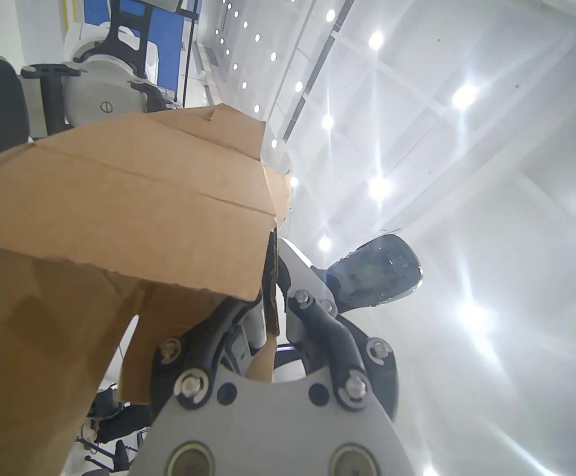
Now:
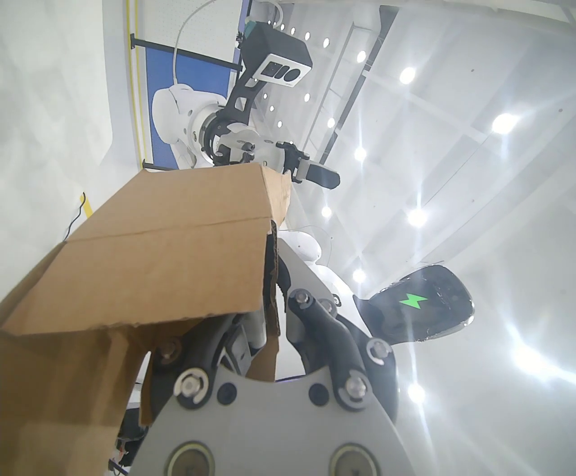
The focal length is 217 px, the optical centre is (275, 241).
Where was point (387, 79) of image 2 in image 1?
[356, 43]
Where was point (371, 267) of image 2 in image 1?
[335, 237]
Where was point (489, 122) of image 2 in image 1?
[450, 95]
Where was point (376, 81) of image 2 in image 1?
[345, 44]
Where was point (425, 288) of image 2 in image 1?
[379, 257]
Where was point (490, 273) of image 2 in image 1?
[441, 240]
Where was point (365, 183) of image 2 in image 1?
[331, 153]
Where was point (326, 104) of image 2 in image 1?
[294, 65]
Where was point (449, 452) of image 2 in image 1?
[403, 397]
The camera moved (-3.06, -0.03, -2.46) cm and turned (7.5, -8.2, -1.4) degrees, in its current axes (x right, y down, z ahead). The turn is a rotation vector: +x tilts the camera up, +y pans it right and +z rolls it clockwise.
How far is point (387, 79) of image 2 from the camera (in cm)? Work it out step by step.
Match in image 1: (356, 43)
Lens distortion: too large to triangulate
Estimated depth ≈ 452.2 cm
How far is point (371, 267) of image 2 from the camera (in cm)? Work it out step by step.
Match in image 1: (335, 237)
Lens distortion: small
Corrected for the turn = (335, 237) rotated by (-7.5, 8.2, 1.4) degrees = (370, 268)
Parallax in x = 370 - 371 = -1 px, too small to triangulate
Estimated depth ≈ 494.2 cm
